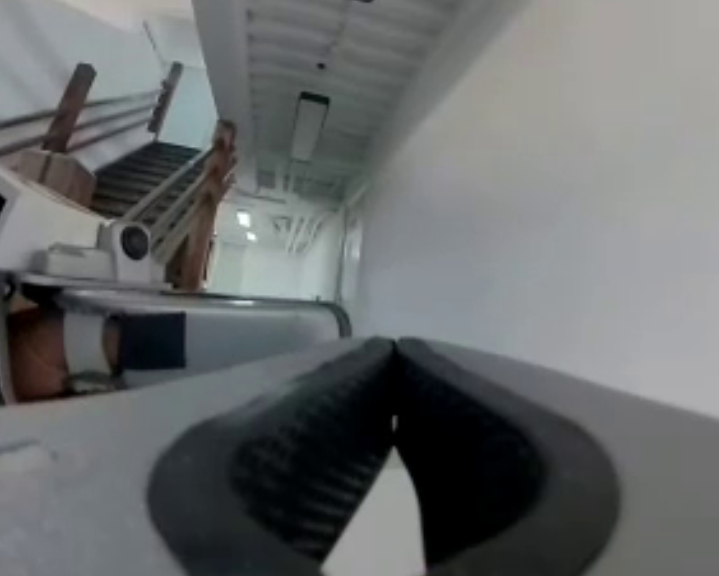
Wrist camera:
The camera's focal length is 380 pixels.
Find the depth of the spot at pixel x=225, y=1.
1.6 m
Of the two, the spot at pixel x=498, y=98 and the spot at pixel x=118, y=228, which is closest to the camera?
The spot at pixel x=118, y=228
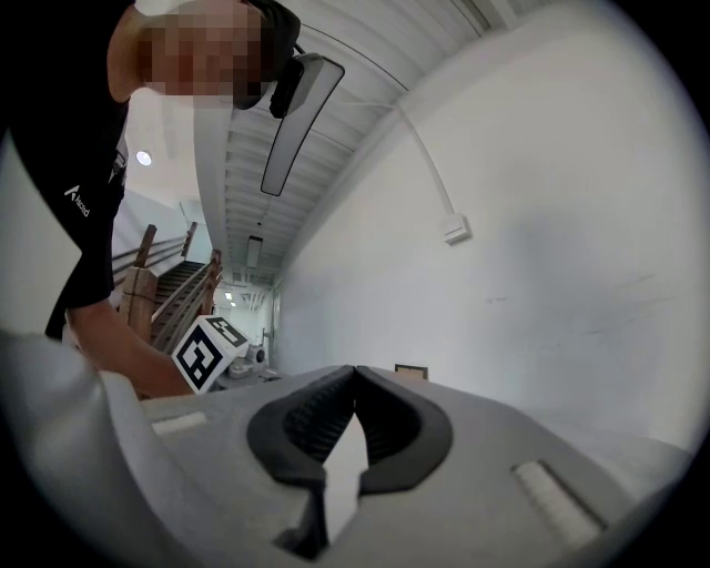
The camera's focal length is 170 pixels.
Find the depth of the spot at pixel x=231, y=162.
1.3 m
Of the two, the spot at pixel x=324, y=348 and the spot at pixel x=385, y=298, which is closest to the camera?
The spot at pixel x=385, y=298
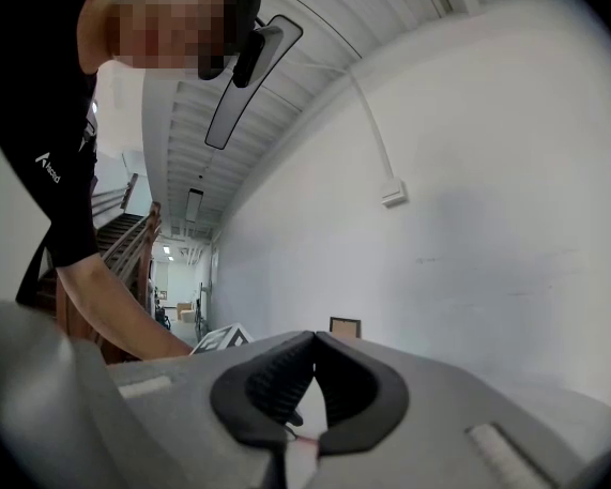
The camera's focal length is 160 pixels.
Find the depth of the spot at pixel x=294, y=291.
0.9 m
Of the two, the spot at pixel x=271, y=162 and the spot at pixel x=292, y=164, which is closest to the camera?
The spot at pixel x=292, y=164
